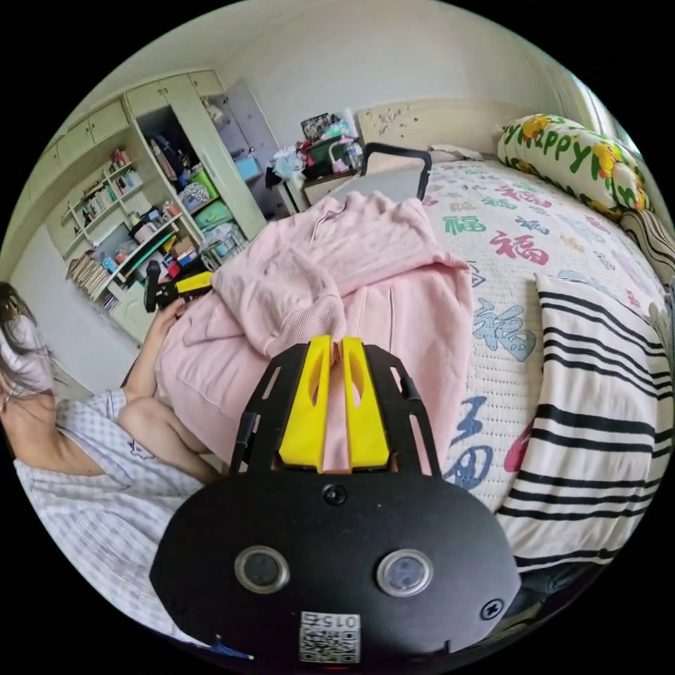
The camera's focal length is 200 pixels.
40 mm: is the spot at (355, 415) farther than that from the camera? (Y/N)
Y

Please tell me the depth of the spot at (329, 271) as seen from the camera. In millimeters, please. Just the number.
318

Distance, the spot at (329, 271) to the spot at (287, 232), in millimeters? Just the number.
376

